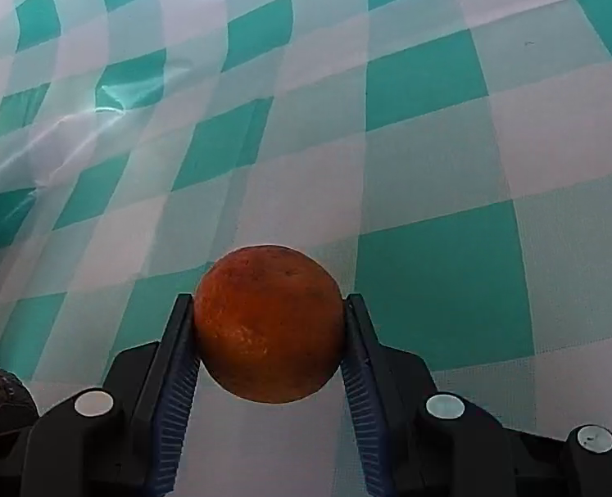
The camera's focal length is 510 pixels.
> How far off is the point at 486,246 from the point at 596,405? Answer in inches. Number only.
2.5
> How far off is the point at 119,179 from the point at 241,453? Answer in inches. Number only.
8.4
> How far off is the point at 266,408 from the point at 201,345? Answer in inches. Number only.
2.2
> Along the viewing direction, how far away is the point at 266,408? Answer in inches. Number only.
6.2
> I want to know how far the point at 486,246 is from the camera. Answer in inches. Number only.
6.0
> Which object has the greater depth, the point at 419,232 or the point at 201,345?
point at 419,232
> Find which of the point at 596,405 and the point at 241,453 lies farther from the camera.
point at 241,453
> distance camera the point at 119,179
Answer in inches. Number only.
12.0
